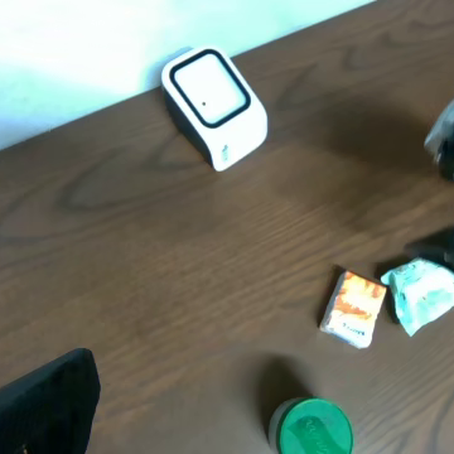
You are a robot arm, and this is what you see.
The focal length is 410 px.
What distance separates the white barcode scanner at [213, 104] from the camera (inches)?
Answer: ~18.9 in
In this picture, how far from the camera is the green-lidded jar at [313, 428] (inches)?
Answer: ~14.1 in
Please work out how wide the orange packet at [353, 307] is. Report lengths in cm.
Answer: ~5.7 cm
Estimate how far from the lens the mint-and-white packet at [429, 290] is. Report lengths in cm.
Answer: ~48.8 cm
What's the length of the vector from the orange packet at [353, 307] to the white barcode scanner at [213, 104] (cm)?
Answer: ~28.4 cm
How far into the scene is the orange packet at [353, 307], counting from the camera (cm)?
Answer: ~45.9 cm
